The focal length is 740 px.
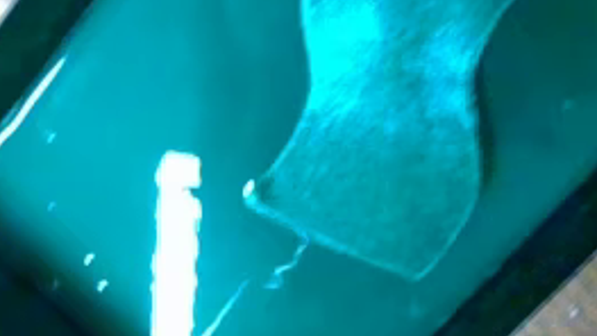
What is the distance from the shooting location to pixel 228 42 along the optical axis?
0.868 feet

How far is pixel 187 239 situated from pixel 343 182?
0.239 feet

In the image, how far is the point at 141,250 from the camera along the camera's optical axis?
28.4 centimetres

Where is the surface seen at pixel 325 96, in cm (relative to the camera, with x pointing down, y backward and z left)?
(-2.4, -24.4, -0.9)

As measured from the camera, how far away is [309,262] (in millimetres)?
276

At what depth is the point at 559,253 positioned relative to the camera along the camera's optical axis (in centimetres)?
24.0

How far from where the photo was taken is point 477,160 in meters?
0.243

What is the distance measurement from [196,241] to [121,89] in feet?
0.207

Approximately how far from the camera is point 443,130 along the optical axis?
239 millimetres

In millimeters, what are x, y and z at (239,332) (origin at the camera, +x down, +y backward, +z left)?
(63, -285, 22)

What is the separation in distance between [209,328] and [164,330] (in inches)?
0.72

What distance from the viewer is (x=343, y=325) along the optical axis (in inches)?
10.98

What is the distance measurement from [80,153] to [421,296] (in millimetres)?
138

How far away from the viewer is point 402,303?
0.274 metres

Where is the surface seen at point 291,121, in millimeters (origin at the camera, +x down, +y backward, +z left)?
(-17, -267, 2)

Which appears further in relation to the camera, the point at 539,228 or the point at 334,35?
the point at 539,228

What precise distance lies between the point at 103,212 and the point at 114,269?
2.3 centimetres

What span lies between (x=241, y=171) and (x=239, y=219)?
0.060 ft

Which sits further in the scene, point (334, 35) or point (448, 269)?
point (448, 269)

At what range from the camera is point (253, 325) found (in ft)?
0.932
